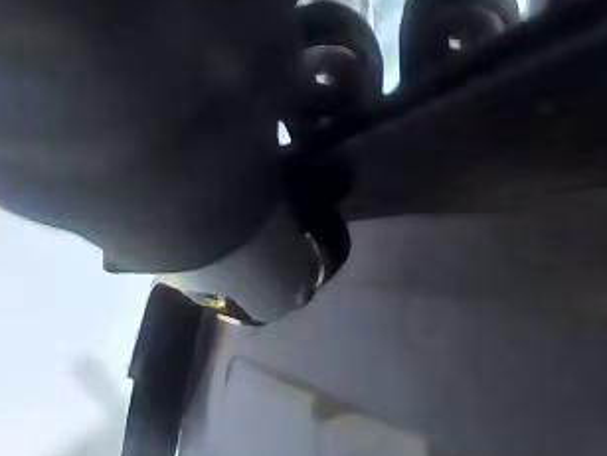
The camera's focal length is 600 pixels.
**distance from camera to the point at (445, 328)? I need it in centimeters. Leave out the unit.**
12.4

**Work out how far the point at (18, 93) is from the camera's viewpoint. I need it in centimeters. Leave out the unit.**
6.6

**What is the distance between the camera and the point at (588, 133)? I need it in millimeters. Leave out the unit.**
79

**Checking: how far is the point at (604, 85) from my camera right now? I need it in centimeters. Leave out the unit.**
7.2

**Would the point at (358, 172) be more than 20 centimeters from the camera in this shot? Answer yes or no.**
no

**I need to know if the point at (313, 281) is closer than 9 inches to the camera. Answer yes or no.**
yes

